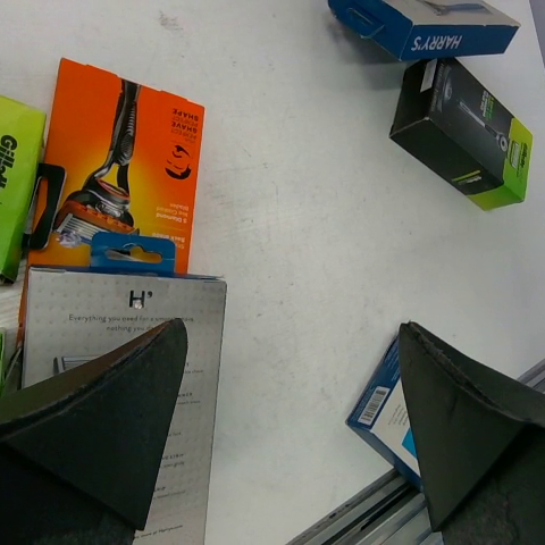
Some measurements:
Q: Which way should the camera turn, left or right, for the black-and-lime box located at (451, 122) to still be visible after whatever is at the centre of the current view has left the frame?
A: right
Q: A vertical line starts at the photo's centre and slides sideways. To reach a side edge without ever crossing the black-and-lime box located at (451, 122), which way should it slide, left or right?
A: left
